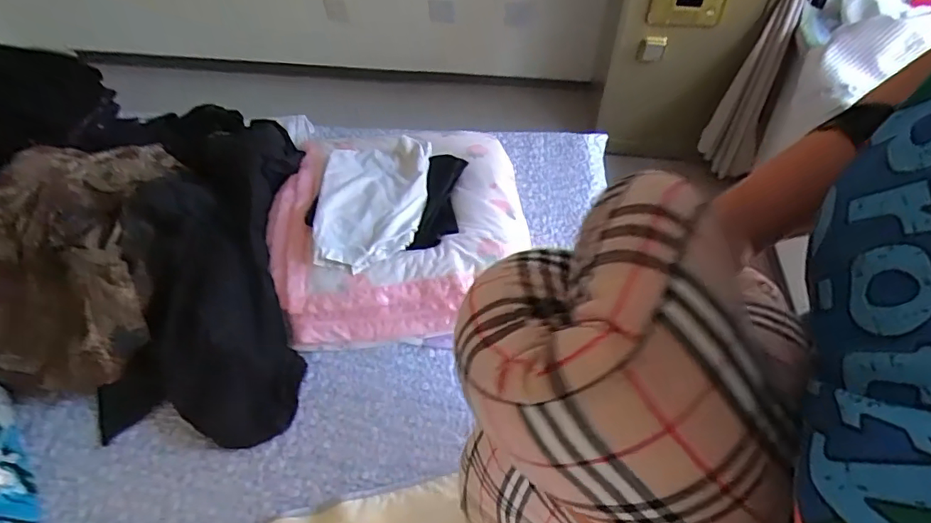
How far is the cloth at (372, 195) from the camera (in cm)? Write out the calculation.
Edges: (357, 149), (357, 273)
True span ~ 23.7 cm
Apparent span = 273 - 149 = 124 px
Focal length ~ 540 px
Depth = focal length * true span / apparent span = 540 * 23.7 / 124 = 103.2 cm
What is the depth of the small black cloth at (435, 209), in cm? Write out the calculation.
Edges: (453, 155), (429, 248)
True span ~ 18.5 cm
Apparent span = sqrt((453 - 429)**2 + (248 - 155)**2) = 96 px
Depth = focal length * true span / apparent span = 540 * 18.5 / 96 = 104.1 cm
